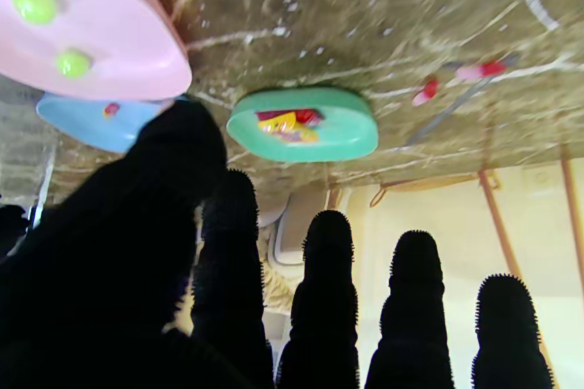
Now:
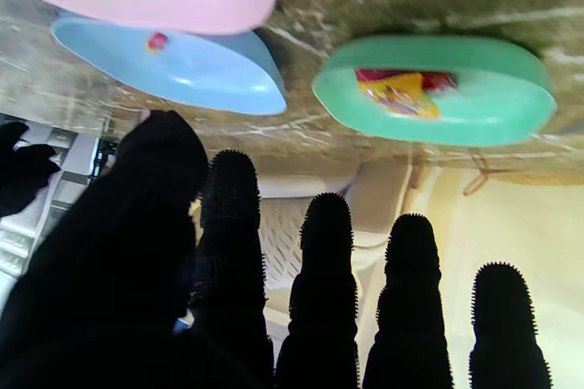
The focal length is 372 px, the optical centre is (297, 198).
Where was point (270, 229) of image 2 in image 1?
hidden
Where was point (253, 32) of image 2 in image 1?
[182, 96]
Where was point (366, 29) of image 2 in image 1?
[254, 89]
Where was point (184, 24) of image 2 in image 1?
[136, 95]
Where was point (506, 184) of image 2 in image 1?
[399, 193]
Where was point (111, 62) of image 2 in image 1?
[75, 127]
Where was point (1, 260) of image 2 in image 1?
out of view
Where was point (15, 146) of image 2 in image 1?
out of view
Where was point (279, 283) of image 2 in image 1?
hidden
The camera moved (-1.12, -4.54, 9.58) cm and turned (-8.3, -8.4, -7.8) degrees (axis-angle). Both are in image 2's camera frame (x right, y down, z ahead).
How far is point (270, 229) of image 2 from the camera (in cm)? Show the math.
In image 1: hidden, so can't triangulate
Depth by eye ≈ 63.9 cm
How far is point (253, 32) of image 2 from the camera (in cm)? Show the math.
In image 1: (182, 96)
Lens distortion: small
Without the rotation = (182, 96) rotated by (8.3, 8.4, 7.8) degrees = (254, 28)
Parallax in y = 28 − 32 = -4 px, too small to triangulate
Depth by eye ≈ 21.2 cm
